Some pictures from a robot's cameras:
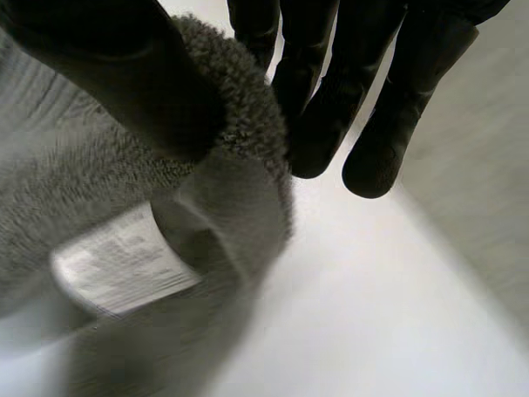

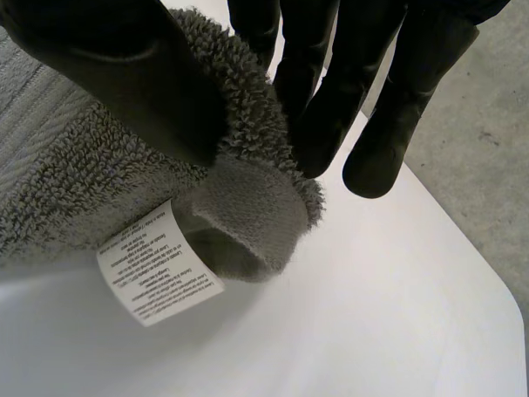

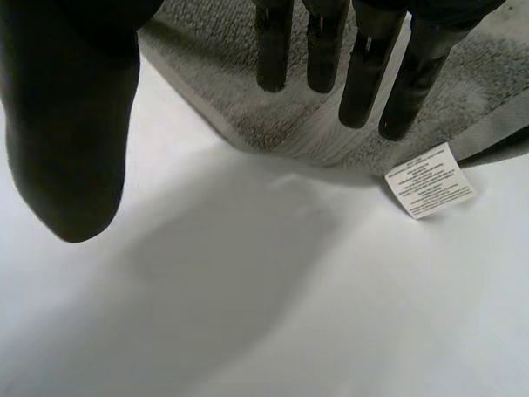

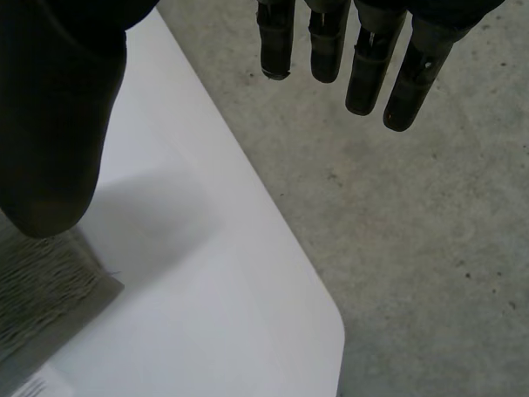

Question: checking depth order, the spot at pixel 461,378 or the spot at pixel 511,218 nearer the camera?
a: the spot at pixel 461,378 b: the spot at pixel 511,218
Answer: b

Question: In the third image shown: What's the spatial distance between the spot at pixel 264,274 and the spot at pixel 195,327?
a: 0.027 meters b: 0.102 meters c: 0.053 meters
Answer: c

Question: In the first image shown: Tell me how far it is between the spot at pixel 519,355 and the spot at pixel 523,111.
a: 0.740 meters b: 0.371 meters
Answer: b

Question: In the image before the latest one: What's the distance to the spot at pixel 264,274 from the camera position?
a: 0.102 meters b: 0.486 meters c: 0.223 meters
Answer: c

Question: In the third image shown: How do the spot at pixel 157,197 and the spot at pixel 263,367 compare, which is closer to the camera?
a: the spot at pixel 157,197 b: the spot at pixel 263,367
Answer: b

